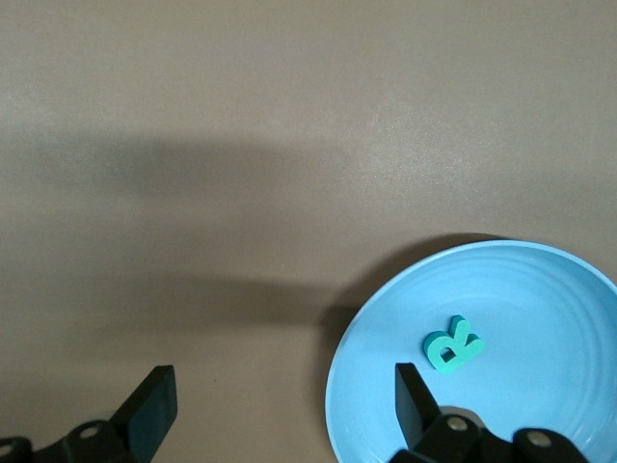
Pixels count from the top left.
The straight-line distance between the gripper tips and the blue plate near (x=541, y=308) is 17.4 cm.
